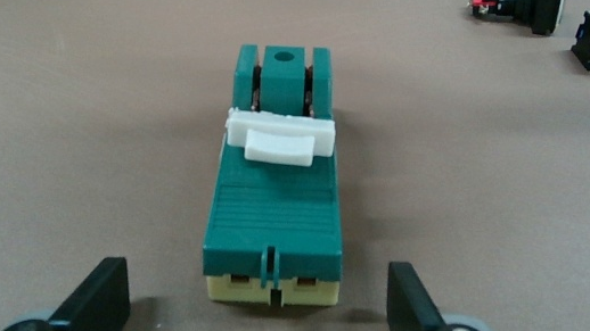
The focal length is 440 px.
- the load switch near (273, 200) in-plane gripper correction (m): right 0.01 / up 0.04
